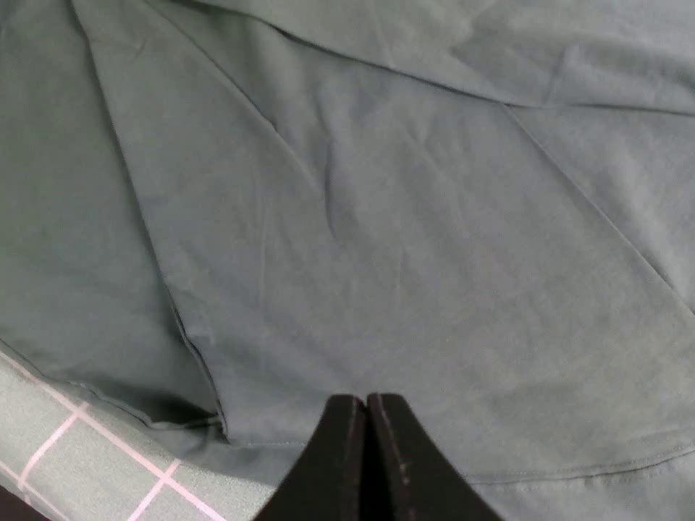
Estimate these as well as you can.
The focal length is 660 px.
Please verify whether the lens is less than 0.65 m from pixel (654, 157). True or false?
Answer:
true
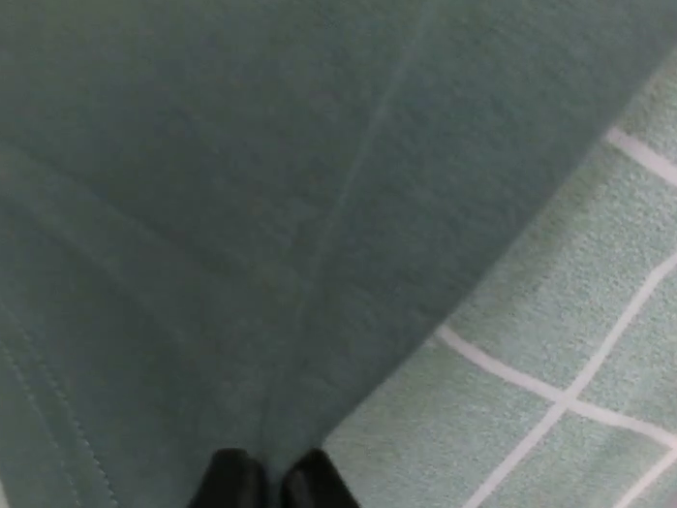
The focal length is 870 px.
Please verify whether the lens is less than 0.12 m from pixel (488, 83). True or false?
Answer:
false
